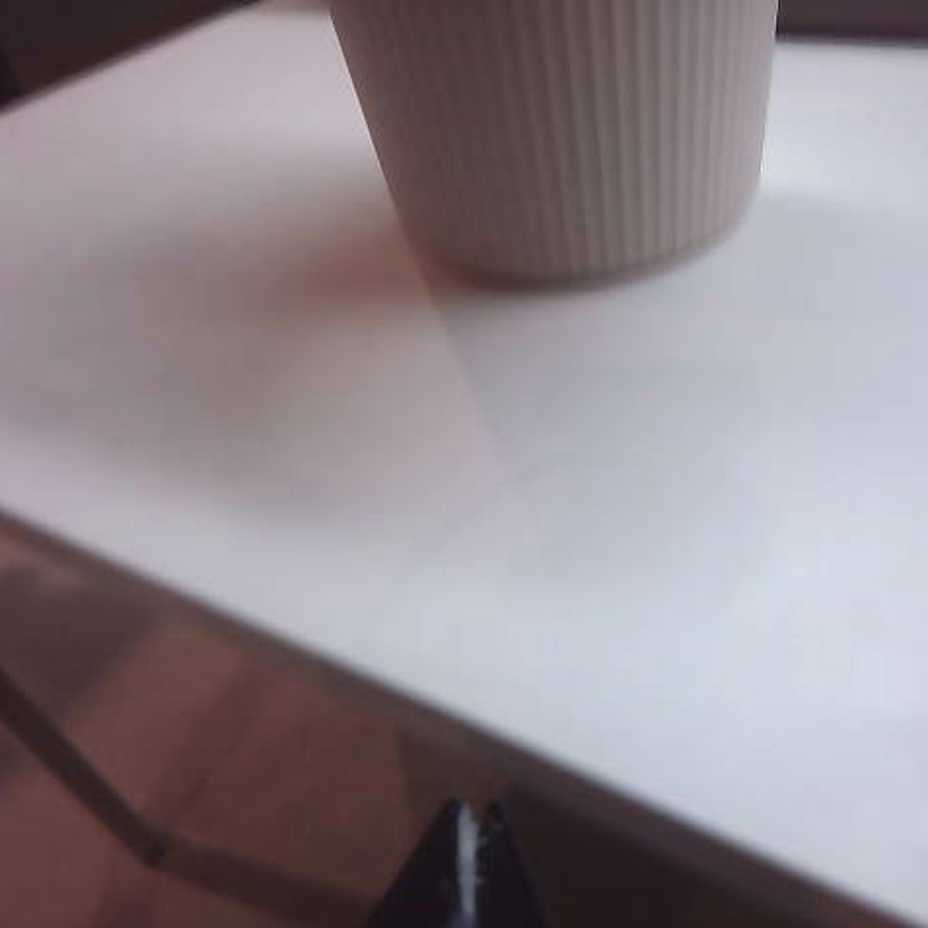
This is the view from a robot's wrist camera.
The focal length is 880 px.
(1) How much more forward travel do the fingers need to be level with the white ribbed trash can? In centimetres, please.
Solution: 31.4cm
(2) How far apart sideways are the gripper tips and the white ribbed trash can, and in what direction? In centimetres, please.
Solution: right: 0.6cm
